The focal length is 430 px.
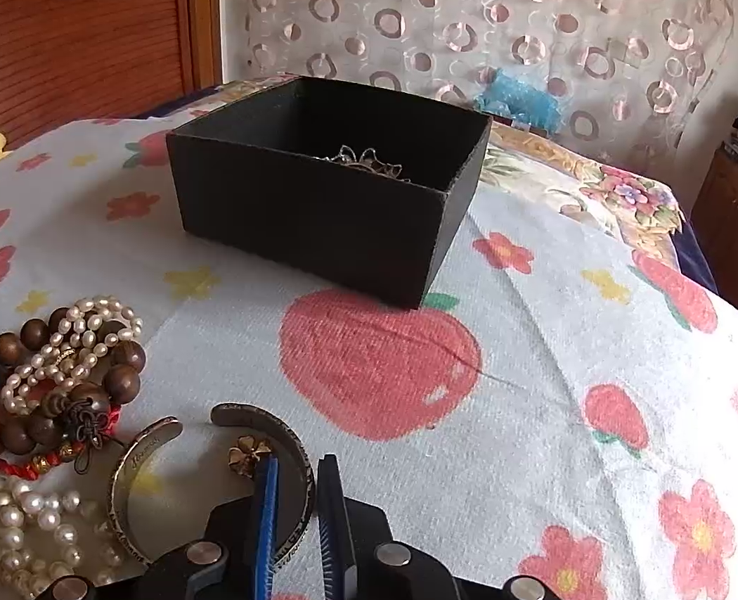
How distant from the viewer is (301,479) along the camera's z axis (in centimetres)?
11.8

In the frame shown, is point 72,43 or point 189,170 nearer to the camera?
point 189,170

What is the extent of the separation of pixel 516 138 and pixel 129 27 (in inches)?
43.95

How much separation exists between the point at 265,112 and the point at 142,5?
1.08m

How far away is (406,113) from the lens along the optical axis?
0.25 meters

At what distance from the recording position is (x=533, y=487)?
130 millimetres

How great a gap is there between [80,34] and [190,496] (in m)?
1.11

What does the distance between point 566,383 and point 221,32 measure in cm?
243.8

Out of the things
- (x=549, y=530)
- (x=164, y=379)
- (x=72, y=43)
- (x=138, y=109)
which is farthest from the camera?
(x=138, y=109)

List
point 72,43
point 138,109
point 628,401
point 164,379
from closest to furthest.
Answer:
point 164,379, point 628,401, point 72,43, point 138,109

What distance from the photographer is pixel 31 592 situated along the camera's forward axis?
7.0 centimetres

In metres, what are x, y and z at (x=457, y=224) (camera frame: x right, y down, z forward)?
(0.044, -0.038, 0.212)

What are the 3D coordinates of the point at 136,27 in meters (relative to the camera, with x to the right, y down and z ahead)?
(-0.573, -0.771, 0.876)

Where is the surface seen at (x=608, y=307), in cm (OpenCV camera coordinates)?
(13.1, 0.0, 21.0)

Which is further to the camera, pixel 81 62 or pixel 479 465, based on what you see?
pixel 81 62

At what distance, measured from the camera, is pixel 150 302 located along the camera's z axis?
17.0 centimetres

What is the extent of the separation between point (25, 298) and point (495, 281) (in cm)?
23.3

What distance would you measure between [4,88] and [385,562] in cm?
103.1

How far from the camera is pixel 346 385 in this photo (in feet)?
0.50

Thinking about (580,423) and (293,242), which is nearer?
(580,423)

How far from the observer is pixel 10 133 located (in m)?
0.64

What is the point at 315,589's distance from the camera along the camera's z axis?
0.10 m

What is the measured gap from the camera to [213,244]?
204 millimetres
